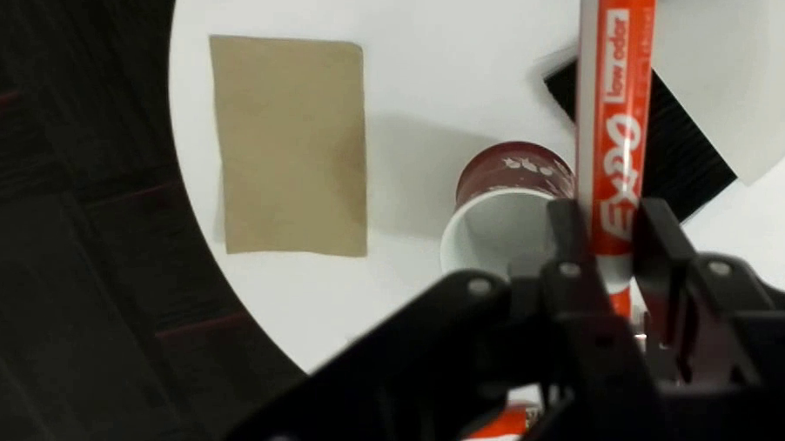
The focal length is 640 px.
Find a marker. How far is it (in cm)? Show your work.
Location: (620, 92)
Edge pixels: (575, 114), (648, 117)
Span in the image = √((648 − 575)² + (117 − 114)²) = 73 px
Actual span ≈ 1.7 cm
Depth = focal length × actual span / span in the image = 640 × 1.7 / 73 = 14.9 cm
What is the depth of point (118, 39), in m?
1.166
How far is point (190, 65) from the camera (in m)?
0.451
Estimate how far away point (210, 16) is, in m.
0.436
